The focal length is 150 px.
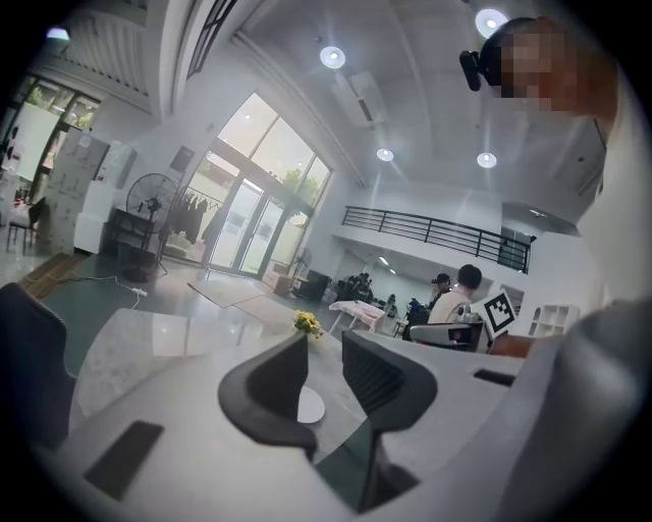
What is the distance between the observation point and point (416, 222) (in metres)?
4.238

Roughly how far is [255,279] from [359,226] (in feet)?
12.823

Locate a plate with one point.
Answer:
[309, 407]

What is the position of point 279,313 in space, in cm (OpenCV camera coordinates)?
(-81.2, 108.3, 272.0)

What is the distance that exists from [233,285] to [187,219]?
1.621m

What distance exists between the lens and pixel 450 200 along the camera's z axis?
374.4 cm

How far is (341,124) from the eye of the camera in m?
3.756

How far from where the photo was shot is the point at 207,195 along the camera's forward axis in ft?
8.083

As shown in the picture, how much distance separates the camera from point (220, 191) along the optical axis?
2.870 m

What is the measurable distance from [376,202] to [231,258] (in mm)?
5043

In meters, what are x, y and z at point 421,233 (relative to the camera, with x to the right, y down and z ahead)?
(2.919, -0.655, 4.061)

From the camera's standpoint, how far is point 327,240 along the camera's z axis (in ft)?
18.527

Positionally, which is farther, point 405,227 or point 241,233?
point 405,227

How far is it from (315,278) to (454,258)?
406.8 centimetres

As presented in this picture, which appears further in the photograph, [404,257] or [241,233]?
[404,257]

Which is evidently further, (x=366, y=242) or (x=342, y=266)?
(x=342, y=266)

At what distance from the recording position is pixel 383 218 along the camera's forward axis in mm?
4804

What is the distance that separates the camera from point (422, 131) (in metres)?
2.845
